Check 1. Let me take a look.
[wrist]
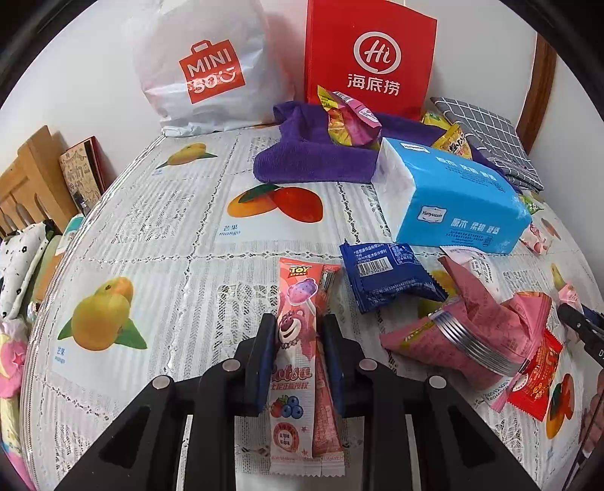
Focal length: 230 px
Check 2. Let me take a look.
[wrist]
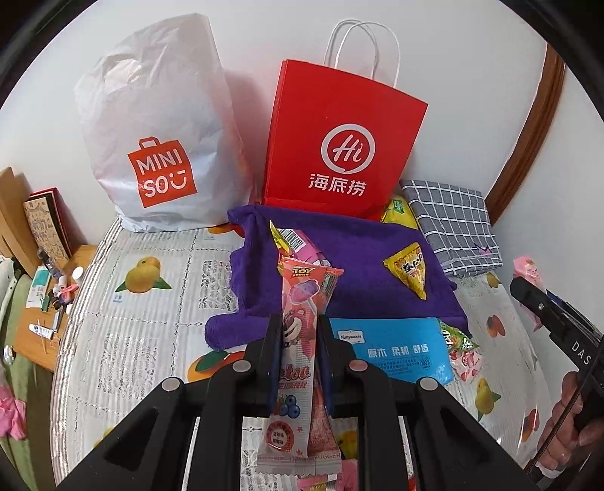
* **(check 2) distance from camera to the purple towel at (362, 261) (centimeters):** 36.9
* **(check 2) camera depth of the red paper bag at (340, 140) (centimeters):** 29.5
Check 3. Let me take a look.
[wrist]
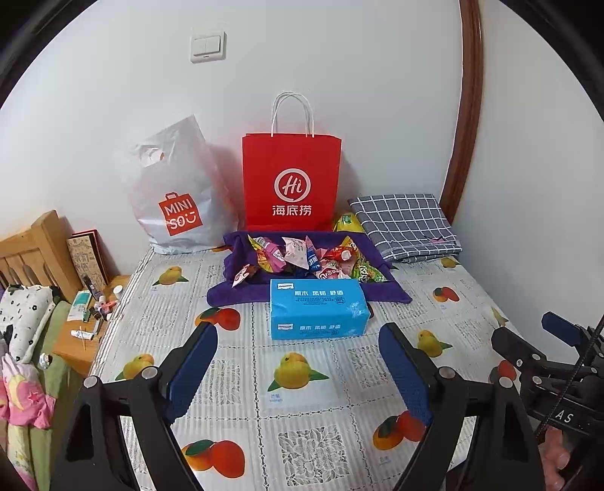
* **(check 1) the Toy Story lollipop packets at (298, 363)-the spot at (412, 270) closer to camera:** Toy Story lollipop packets at (298, 363)
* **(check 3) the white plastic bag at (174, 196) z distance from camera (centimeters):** 44.6
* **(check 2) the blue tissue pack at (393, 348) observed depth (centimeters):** 20.7
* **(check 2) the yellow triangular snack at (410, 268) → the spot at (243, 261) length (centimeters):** 24.5
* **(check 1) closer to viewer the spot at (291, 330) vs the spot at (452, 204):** spot at (291, 330)
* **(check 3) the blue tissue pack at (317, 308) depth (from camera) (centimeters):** 33.9
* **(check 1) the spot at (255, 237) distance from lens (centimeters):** 16.8
